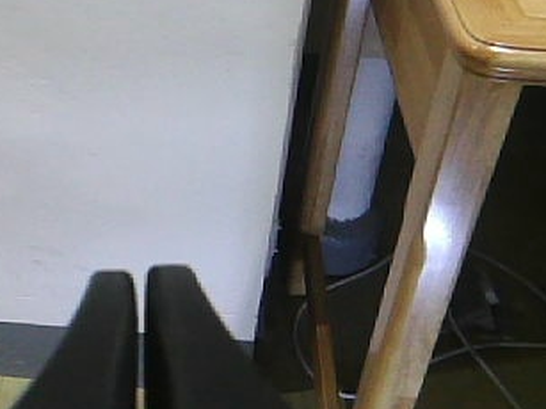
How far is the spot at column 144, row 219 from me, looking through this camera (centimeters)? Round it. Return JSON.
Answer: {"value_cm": 104}
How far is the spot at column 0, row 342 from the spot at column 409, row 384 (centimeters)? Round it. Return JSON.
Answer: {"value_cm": 61}
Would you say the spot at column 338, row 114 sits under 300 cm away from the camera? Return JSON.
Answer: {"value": true}
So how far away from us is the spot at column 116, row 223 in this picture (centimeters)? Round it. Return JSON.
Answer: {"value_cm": 104}
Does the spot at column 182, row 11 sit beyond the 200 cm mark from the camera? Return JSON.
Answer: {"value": false}
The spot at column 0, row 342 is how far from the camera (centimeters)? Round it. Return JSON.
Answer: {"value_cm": 117}
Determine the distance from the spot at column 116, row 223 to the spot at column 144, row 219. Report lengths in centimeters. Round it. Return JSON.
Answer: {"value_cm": 3}
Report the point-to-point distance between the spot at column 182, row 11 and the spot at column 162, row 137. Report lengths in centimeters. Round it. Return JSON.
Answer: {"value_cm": 16}
